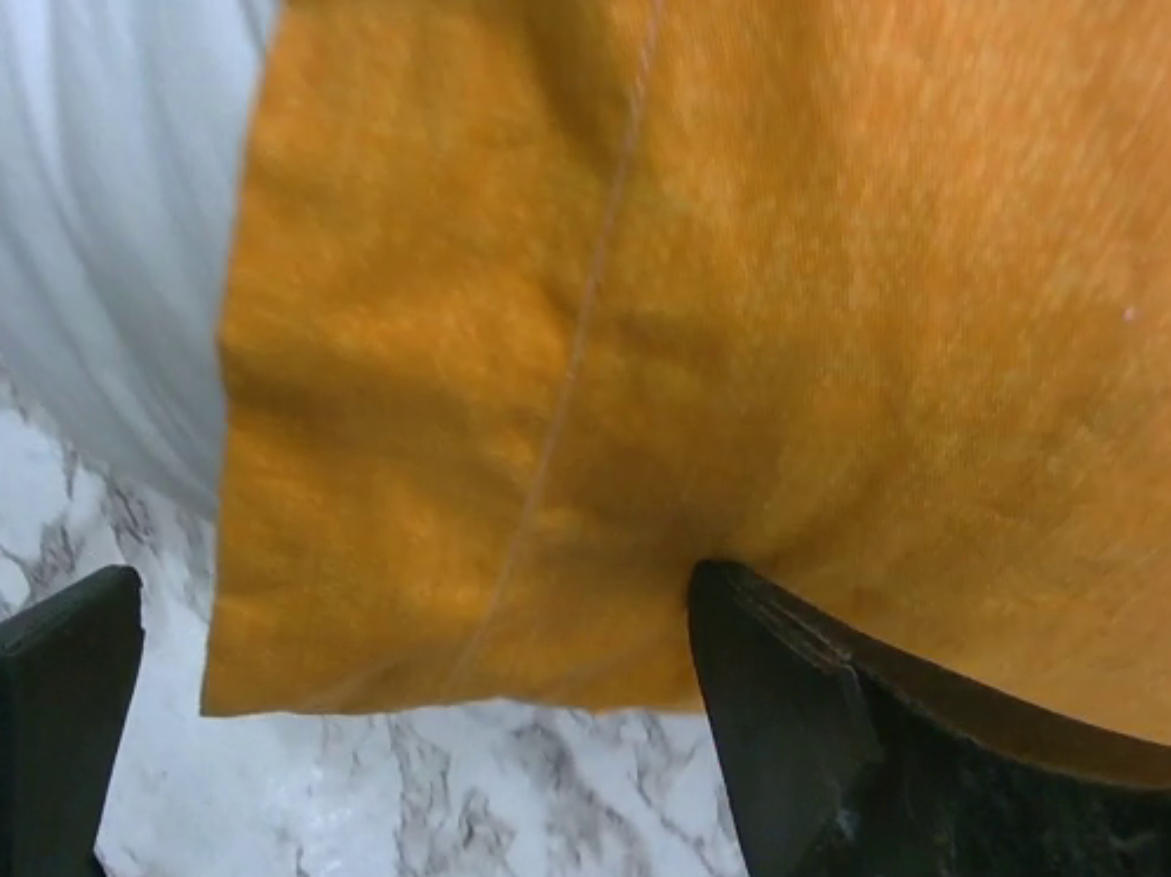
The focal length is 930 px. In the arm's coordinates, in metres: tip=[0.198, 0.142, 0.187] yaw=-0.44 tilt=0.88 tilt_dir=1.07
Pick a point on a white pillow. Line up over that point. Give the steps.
White pillow: at (85, 36)
Where the gripper would land: (415, 578)
Offset right in the image ≈ -0.047 m
Offset up in the image ≈ 0.079 m
Image right, in the arm's axes = (cos(yaw), sin(yaw)) = (cos(-0.44), sin(-0.44)) = (0.905, -0.426)
Image up, in the arm's axes = (-sin(yaw), cos(yaw)) = (0.426, 0.905)
Move = offset right × image right + offset up × image up = -0.047 × (0.905, -0.426) + 0.079 × (0.426, 0.905) = (-0.009, 0.092) m
Goal = tip + move = (0.198, 0.142) + (-0.009, 0.092) = (0.189, 0.234) m
Length of the move = √((-0.009)² + 0.092²) = 0.092 m
Lined up before the move (within 0.02 m)? 0.092 ≥ 0.02, so no
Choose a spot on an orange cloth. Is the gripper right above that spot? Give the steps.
Orange cloth: at (760, 231)
Where the gripper would land: (415, 578)
Offset right in the image ≈ 0.038 m
Offset up in the image ≈ 0.044 m
Image right, in the arm's axes = (cos(yaw), sin(yaw)) = (cos(-0.44), sin(-0.44)) = (0.905, -0.426)
Image up, in the arm's axes = (-sin(yaw), cos(yaw)) = (0.426, 0.905)
Move = offset right × image right + offset up × image up = 0.038 × (0.905, -0.426) + 0.044 × (0.426, 0.905) = (0.053, 0.024) m
Goal = tip + move = (0.198, 0.142) + (0.053, 0.024) = (0.251, 0.166) m
Length of the move = √(0.053² + 0.024²) = 0.058 m
Lined up (within 0.02 m)? 0.058 ≥ 0.02, so no
